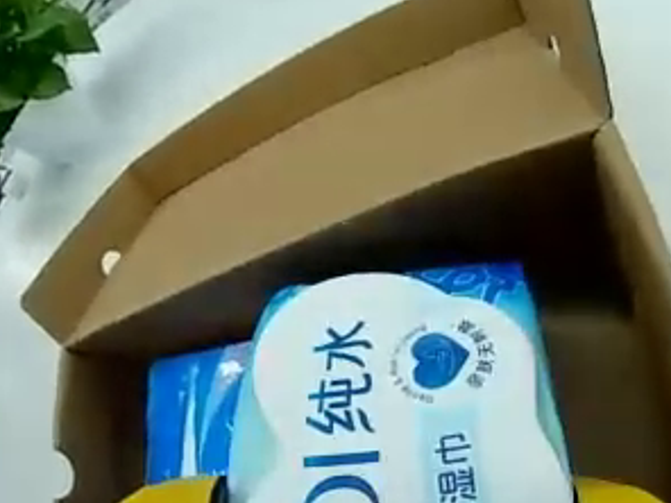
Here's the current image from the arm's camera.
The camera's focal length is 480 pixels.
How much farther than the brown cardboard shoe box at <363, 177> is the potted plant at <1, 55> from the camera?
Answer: 315 millimetres
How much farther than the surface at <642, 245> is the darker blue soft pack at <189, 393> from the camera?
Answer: 116 millimetres
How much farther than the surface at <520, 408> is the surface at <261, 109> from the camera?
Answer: 217 millimetres
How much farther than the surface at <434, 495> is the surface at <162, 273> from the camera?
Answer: 148 millimetres
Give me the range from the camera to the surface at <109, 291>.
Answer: 266 millimetres
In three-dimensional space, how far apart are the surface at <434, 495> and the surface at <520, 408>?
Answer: 24 millimetres
